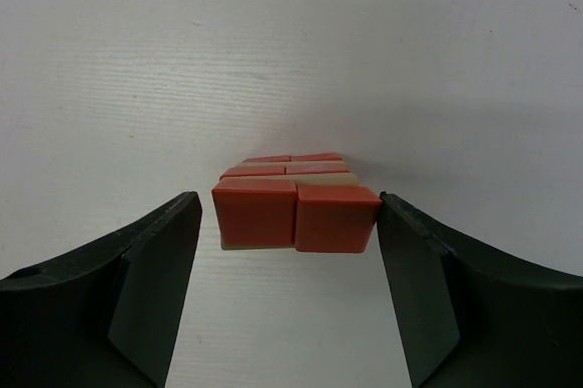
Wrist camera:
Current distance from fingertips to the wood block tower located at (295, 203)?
0.4 inches.
